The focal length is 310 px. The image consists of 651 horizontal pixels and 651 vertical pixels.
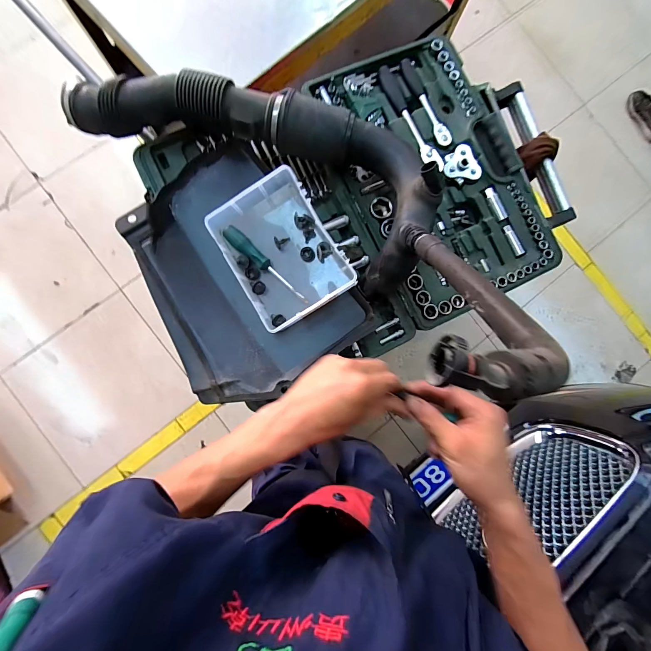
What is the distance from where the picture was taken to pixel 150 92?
0.502m

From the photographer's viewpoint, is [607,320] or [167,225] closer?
[167,225]

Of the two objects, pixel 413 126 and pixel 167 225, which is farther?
pixel 413 126

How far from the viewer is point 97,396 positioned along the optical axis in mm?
1273

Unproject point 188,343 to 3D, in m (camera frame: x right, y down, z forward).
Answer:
(-0.218, 0.029, 0.498)

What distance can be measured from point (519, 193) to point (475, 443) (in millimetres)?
536

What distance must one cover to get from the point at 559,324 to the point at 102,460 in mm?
2118

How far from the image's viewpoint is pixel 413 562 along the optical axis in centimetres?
24.5

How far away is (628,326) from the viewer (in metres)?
1.542

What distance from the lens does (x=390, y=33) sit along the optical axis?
0.947 m

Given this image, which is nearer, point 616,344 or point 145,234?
point 145,234

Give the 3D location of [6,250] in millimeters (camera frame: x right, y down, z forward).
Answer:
(-1320, -311, 1299)

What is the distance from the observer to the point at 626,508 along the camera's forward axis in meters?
0.635

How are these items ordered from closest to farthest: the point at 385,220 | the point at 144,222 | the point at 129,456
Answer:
the point at 144,222
the point at 385,220
the point at 129,456

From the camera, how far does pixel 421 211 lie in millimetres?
480

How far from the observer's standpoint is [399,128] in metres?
0.611

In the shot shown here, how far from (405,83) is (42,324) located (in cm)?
152.5

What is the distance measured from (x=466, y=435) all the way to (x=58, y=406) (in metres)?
1.550

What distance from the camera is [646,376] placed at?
1530 mm

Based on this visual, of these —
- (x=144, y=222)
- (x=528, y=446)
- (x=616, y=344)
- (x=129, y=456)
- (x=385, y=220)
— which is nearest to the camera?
(x=144, y=222)

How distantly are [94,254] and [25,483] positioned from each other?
38.02 inches

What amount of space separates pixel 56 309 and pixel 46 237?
1.013ft

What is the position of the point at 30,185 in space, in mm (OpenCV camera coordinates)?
(-1207, -575, 1282)
